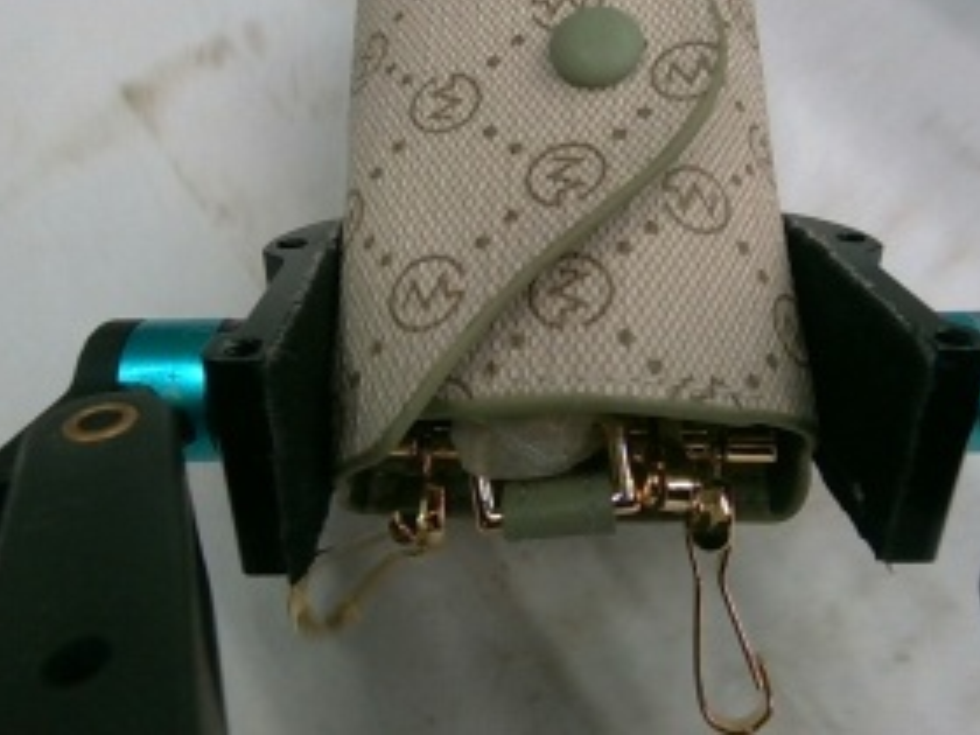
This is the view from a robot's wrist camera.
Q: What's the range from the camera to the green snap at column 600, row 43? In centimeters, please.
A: 9.1 cm from the camera.
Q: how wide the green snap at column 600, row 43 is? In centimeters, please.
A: About 1.1 cm.
